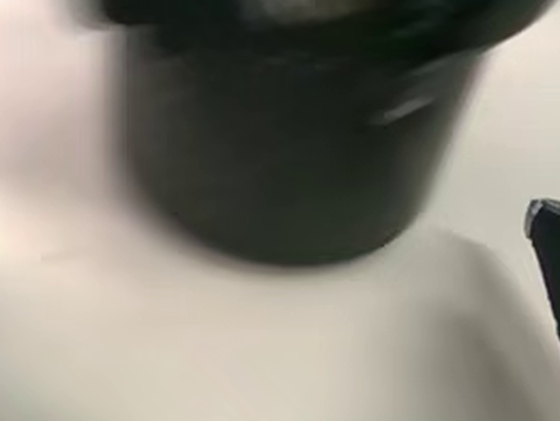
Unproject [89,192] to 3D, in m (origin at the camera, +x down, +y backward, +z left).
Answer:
(-0.003, -0.114, 0.026)

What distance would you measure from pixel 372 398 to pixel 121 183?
44 millimetres

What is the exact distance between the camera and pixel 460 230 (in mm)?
118

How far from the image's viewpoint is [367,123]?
9.3cm

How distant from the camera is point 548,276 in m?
0.103

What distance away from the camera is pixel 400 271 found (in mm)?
113

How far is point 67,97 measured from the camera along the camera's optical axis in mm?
124

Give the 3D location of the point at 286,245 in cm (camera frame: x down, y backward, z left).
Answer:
(0.4, -10.9, -0.1)

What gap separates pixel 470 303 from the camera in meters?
0.112

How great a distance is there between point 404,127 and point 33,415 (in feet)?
0.170

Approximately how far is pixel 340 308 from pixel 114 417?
3.1 cm

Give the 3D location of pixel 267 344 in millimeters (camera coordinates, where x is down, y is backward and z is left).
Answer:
(16, -103, 2)

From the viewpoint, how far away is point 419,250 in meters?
0.116

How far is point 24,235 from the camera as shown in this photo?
0.353ft

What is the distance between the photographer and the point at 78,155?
118mm
